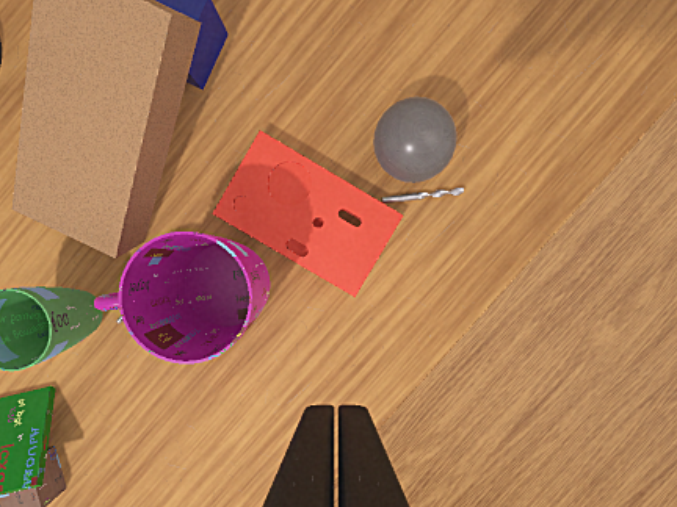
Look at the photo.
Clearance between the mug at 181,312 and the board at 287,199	10 mm
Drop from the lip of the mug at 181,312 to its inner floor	106 mm
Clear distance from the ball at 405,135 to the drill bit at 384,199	15 mm
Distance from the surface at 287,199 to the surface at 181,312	132 mm
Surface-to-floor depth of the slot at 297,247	8 mm
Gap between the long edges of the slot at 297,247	10 mm
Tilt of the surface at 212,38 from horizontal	90°
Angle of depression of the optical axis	89°
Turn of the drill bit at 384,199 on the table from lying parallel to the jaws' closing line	7°
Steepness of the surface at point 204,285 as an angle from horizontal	0°
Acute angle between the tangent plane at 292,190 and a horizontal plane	0°
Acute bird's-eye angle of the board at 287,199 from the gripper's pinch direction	30°
